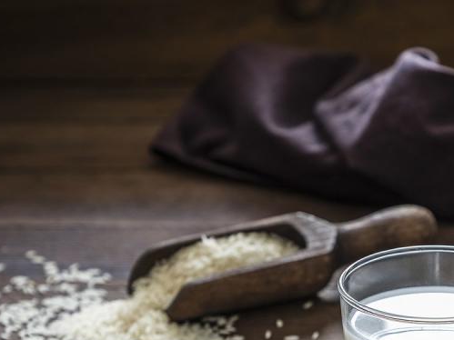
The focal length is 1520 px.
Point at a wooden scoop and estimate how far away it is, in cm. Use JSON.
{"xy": [295, 265], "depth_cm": 84.4}
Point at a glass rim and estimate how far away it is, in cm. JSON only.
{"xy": [433, 250], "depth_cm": 68.8}
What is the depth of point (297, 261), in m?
0.843
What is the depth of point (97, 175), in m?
1.086
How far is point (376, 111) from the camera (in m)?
0.997
